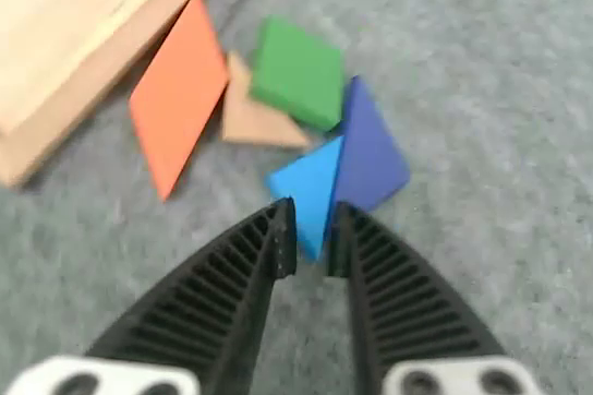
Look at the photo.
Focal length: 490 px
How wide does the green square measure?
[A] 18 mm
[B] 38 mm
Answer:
B
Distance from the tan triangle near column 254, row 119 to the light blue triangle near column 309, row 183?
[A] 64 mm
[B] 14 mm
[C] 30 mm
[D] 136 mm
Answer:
C
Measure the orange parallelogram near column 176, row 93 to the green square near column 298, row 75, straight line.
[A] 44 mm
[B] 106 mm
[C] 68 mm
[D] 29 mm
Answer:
A
